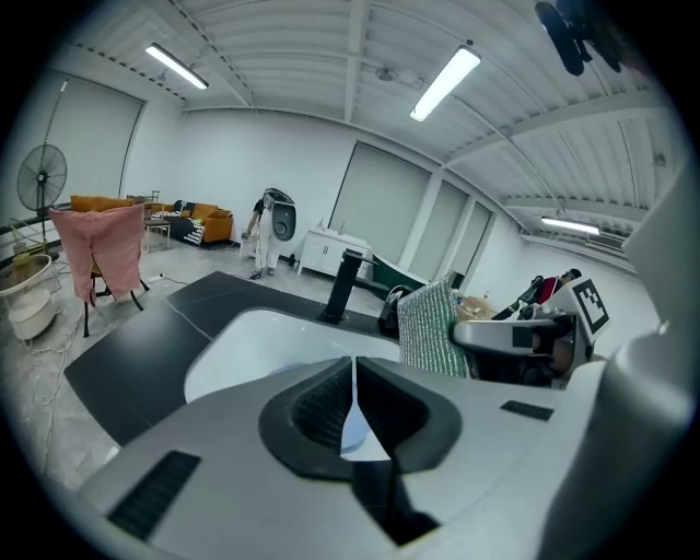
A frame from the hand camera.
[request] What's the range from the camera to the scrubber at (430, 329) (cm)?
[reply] 16
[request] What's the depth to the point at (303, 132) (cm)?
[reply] 224
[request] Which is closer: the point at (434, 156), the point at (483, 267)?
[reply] point at (434, 156)
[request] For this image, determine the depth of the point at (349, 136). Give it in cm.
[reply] 236
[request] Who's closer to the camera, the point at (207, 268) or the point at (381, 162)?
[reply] point at (207, 268)
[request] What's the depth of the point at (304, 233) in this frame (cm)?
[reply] 284
